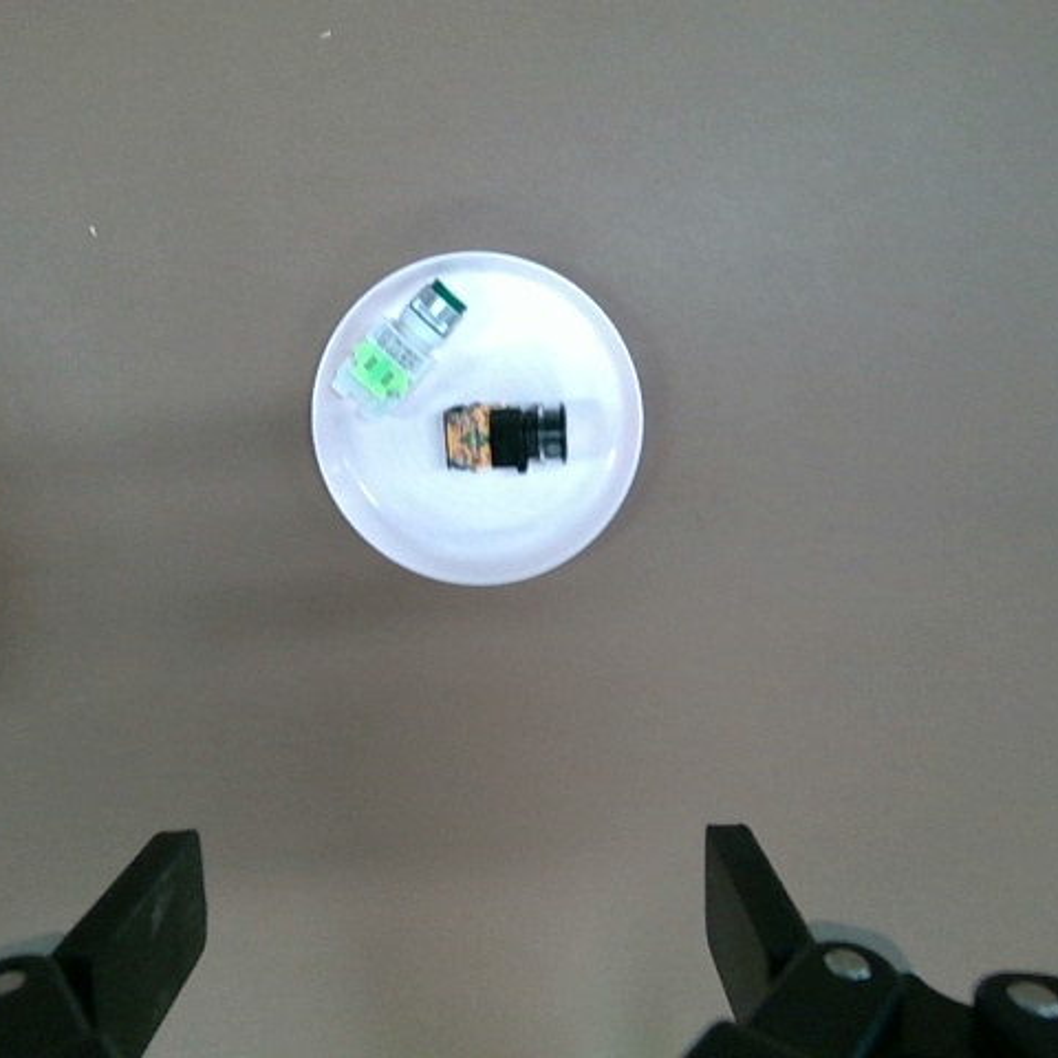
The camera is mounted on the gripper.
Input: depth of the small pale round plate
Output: Roughly 20.0 inches
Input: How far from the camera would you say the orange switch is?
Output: Roughly 18.3 inches
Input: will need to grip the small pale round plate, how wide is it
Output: Roughly 7.3 inches
